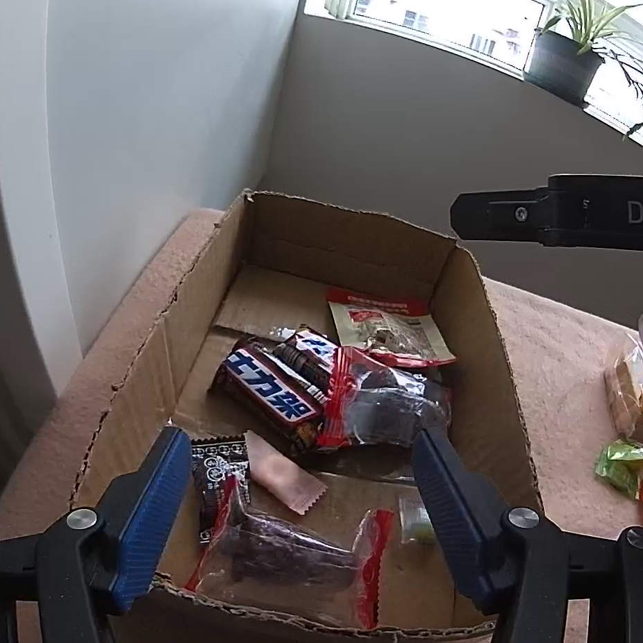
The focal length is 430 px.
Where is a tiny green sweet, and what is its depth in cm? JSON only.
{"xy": [416, 520], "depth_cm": 17.8}
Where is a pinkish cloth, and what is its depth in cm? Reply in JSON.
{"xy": [553, 339], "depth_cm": 34.2}
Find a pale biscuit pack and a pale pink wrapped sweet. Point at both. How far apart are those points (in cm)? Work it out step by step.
Pale biscuit pack: pixel (627, 389), depth ~ 27.1 cm
Pale pink wrapped sweet: pixel (285, 475), depth ~ 19.2 cm
Difference across the image ~ 27.3 cm
Depth difference = 27.1 - 19.2 = 7.9 cm
Distance = sqrt(difference across the image**2 + depth difference**2) = sqrt(27.3**2 + 7.9**2) = 28.4 cm
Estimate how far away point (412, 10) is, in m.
1.142
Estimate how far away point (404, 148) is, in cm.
72.5
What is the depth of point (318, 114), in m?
0.709
